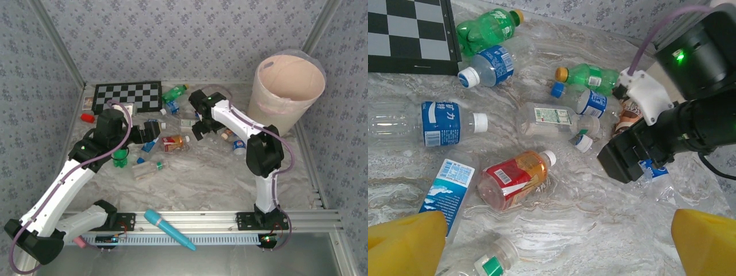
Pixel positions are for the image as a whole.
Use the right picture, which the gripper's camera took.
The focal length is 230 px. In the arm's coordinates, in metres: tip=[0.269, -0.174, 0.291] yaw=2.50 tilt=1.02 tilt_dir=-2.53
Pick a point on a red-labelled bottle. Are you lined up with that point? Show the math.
Red-labelled bottle: at (514, 177)
Spot straight below the gripper: (467, 247)
Offset right in the image ~ 0.038 m
Offset up in the image ~ 0.087 m
Image right, in the arm's axes = (cos(yaw), sin(yaw)) = (cos(2.50), sin(2.50)) = (-0.801, 0.598)
Image up, in the arm's axes = (-sin(yaw), cos(yaw)) = (-0.598, -0.801)
Move = offset right * image right + offset up * image up = 0.038 * (-0.801, 0.598) + 0.087 * (-0.598, -0.801) = (-0.082, -0.047) m
New position = tip + move = (0.269, -0.174) + (-0.082, -0.047) = (0.187, -0.221) m
Length of the move = sqrt((-0.082)**2 + (-0.047)**2) = 0.095 m
Lined up (within 0.02 m)? 0.095 >= 0.02, so no
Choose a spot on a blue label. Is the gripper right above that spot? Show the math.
Blue label: at (431, 122)
Spot straight below the gripper: (467, 247)
Offset right in the image ~ -0.080 m
Offset up in the image ~ 0.145 m
Image right, in the arm's axes = (cos(yaw), sin(yaw)) = (cos(2.50), sin(2.50)) = (-0.801, 0.598)
Image up, in the arm's axes = (-sin(yaw), cos(yaw)) = (-0.598, -0.801)
Move = offset right * image right + offset up * image up = -0.080 * (-0.801, 0.598) + 0.145 * (-0.598, -0.801) = (-0.023, -0.164) m
New position = tip + move = (0.269, -0.174) + (-0.023, -0.164) = (0.246, -0.338) m
Length of the move = sqrt((-0.023)**2 + (-0.164)**2) = 0.166 m
Lined up (within 0.02 m)? 0.166 >= 0.02, so no
